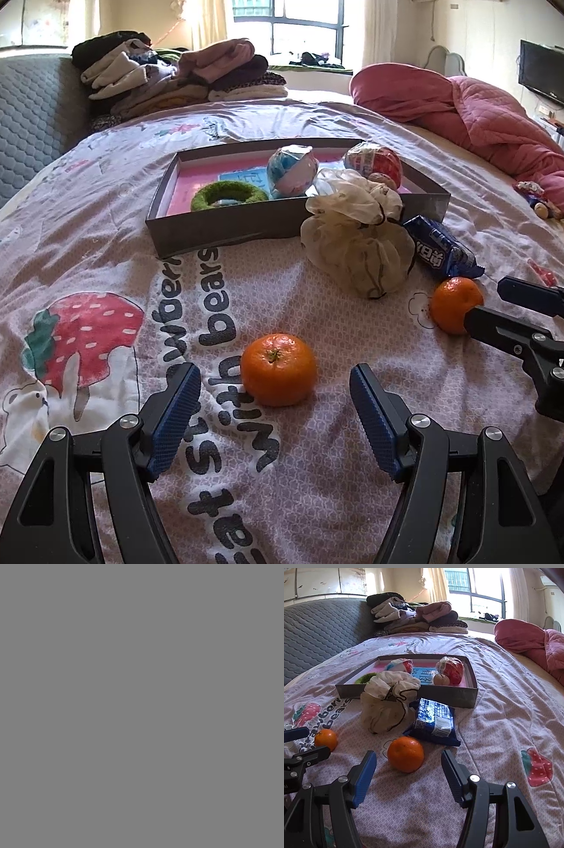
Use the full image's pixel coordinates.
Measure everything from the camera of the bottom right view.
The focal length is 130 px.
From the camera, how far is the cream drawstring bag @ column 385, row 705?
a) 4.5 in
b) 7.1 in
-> b
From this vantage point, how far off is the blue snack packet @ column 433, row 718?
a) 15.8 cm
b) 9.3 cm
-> a
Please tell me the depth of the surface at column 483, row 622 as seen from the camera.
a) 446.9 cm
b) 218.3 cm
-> b
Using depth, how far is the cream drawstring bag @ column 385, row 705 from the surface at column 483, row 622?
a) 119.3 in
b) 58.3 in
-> a
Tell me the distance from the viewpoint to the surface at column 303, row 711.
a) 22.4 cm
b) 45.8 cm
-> a
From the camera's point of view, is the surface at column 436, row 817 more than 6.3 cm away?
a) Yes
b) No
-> a
